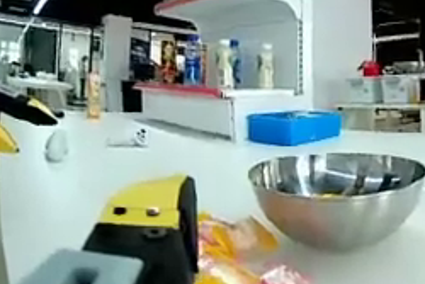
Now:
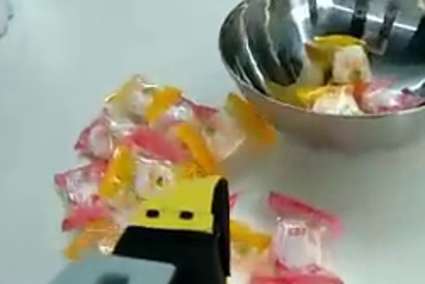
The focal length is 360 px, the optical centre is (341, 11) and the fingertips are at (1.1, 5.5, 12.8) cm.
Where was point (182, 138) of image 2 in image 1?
[210, 233]
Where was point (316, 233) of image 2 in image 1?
[294, 274]
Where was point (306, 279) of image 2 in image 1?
out of view
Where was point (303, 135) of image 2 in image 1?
[303, 236]
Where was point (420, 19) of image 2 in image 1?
[384, 175]
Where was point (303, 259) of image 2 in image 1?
[279, 283]
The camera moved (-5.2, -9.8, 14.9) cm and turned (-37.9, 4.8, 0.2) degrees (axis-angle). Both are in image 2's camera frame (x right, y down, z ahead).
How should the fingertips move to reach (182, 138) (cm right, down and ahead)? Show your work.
Match in image 1: (210, 233)
Lens distortion: too large to triangulate
Depth ≈ 23.7 cm
Right of the camera ≈ -11.8 cm
Down from the camera ≈ 9.5 cm
From the fingertips = (right, down, depth) − fingertips = (-11.8, 9.5, 23.7) − (1.1, 5.5, 12.8) = (-12.9, 4.0, 10.9) cm
Is that point where the fingertips would close? no
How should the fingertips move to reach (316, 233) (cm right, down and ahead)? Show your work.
Match in image 1: (294, 274)
Lens distortion: too large to triangulate
Depth ≈ 17.6 cm
Right of the camera ≈ -1.4 cm
Down from the camera ≈ 12.6 cm
From the fingertips = (right, down, depth) − fingertips = (-1.4, 12.6, 17.6) − (1.1, 5.5, 12.8) = (-2.5, 7.1, 4.8) cm
Is that point where the fingertips would close? no
